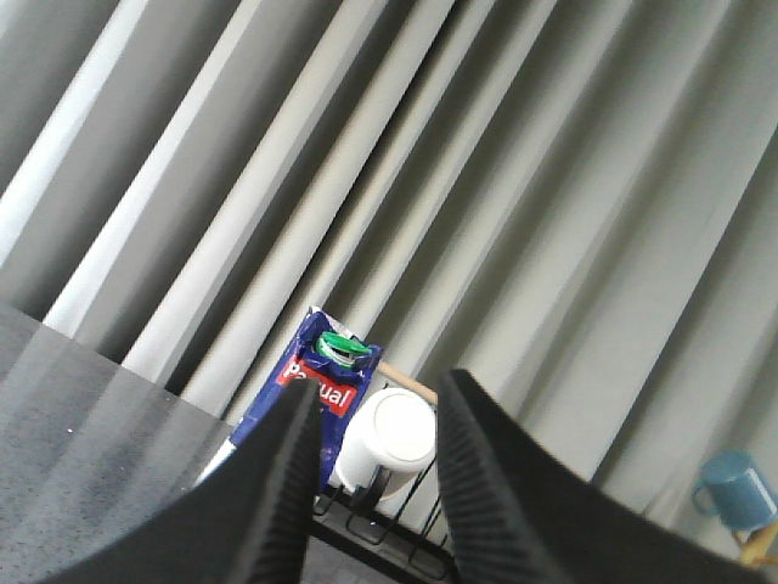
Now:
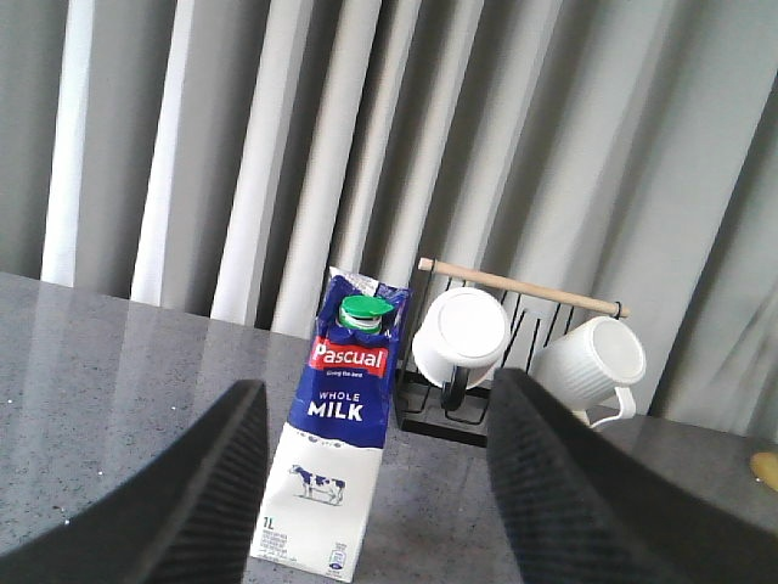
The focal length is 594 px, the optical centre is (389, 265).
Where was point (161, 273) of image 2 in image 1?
[88, 304]
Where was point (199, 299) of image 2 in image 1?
[115, 345]
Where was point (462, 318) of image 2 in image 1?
[397, 417]
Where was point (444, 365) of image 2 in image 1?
[367, 463]
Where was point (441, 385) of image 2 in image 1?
[355, 489]
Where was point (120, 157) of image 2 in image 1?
[94, 181]
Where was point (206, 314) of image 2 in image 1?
[117, 360]
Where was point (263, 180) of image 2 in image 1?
[229, 244]
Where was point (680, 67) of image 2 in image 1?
[617, 262]
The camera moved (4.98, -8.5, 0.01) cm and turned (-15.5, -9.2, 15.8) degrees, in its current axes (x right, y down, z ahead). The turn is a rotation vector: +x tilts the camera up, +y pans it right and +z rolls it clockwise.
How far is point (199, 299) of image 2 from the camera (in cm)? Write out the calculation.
Same point in image 1: (115, 345)
Lens distortion: small
Without the rotation = (115, 345) rotated by (15.5, 9.2, -15.8) degrees = (234, 239)
Shift in y = 239 - 299 = -60 px
Pixels from centre = 239 - 265 = -26 px
Depth = (focal length · move down - pixels from centre · move ahead) / shift = (594 · (-8.5) - (-26) · 0.01) / (-60) = (-5049 - (-0.26)) / (-60) = -5048.74 / (-60) = 84.1 cm
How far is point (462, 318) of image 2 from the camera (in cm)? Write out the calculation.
Same point in image 1: (397, 417)
Lens distortion: small
Without the rotation = (397, 417) rotated by (15.5, 9.2, -15.8) degrees = (510, 235)
Shift in y = 235 - 318 = -83 px
Pixels from centre = 235 - 265 = -30 px
Depth = (focal length · move down - pixels from centre · move ahead) / shift = (594 · (-8.5) - (-30) · 0.01) / (-83) = (-5049 - (-0.3)) / (-83) = -5048.7 / (-83) = 60.8 cm
